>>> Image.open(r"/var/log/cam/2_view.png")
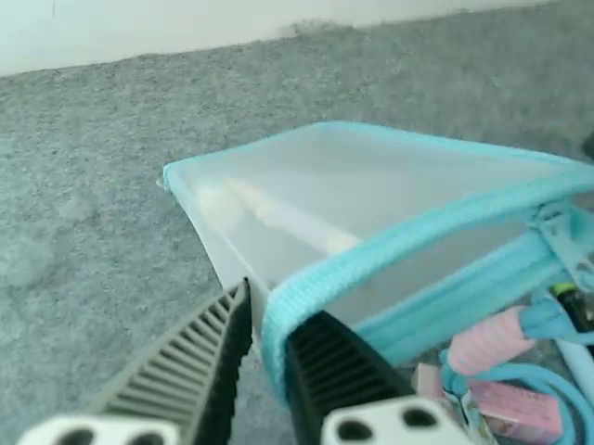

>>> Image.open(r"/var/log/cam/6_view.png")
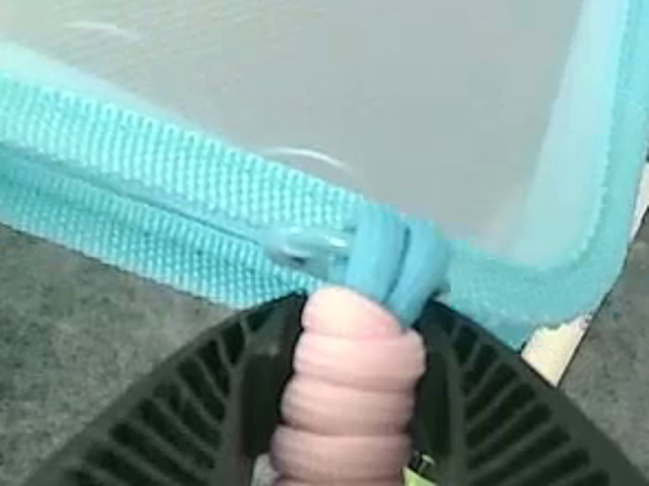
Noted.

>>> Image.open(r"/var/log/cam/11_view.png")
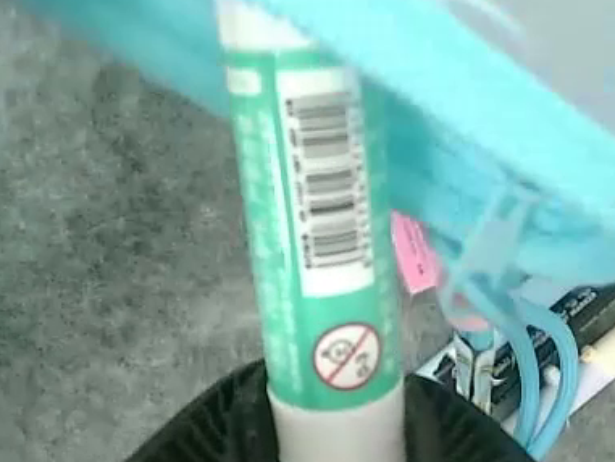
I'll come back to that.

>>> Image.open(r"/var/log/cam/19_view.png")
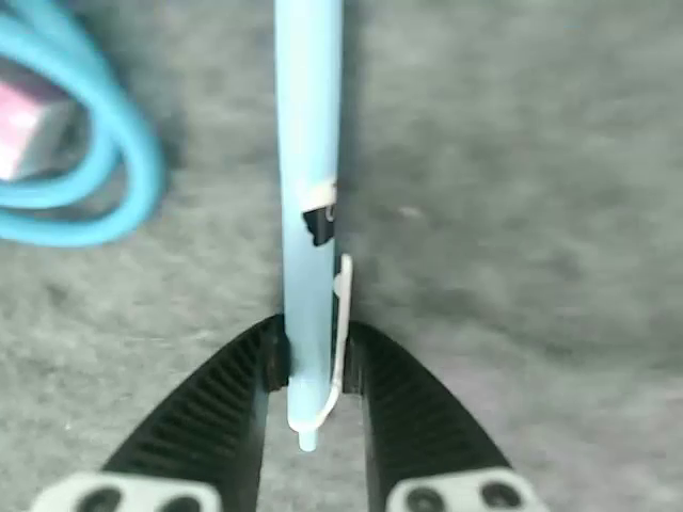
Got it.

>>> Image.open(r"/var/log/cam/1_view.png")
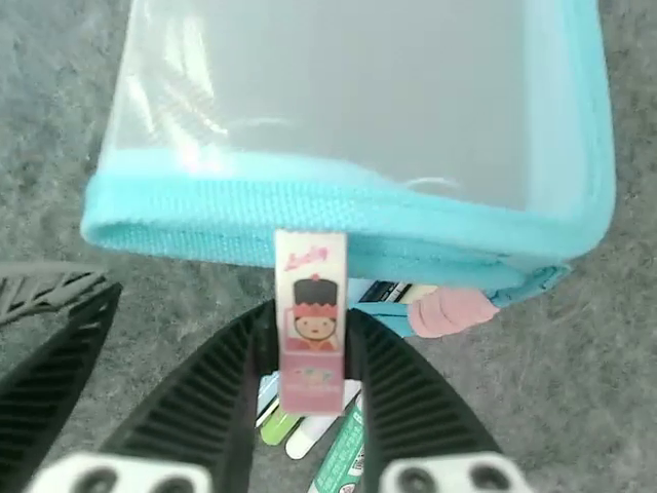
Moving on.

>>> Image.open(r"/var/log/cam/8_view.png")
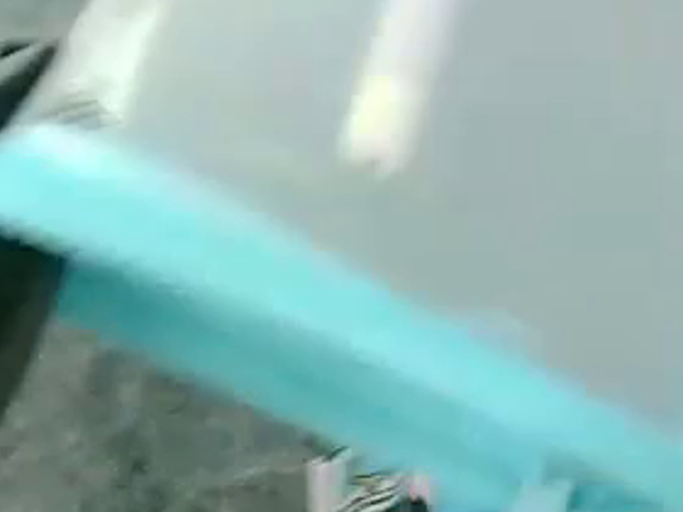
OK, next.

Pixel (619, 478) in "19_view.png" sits 15 cm from the camera.
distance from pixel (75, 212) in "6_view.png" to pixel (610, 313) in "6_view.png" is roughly 16 cm
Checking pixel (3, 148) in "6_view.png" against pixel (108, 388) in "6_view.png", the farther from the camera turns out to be pixel (108, 388) in "6_view.png".
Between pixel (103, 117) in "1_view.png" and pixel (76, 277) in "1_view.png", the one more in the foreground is pixel (76, 277) in "1_view.png".
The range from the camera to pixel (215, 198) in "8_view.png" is 15 cm.
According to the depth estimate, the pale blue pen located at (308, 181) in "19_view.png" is 10 cm from the camera.
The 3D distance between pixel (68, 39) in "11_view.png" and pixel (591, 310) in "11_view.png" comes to 17 cm.
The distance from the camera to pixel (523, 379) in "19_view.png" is 13 cm.
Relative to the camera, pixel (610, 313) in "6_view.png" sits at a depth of 26 cm.
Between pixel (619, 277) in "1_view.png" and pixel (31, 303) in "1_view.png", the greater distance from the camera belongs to pixel (619, 277) in "1_view.png".
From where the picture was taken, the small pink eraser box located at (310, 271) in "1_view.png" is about 11 cm away.
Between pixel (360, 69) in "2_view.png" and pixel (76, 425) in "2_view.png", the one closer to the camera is pixel (76, 425) in "2_view.png".
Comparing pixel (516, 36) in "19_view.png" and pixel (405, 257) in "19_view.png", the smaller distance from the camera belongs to pixel (516, 36) in "19_view.png".
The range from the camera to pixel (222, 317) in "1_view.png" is 22 cm.
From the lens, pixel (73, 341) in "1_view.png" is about 12 cm away.
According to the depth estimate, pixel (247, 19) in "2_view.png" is 40 cm from the camera.
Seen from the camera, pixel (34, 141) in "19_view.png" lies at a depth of 10 cm.
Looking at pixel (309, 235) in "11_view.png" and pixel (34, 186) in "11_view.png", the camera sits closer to pixel (309, 235) in "11_view.png".
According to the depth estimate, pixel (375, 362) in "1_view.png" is 11 cm from the camera.
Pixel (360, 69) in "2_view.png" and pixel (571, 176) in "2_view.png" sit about 28 cm from each other.
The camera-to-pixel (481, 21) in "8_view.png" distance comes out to 18 cm.
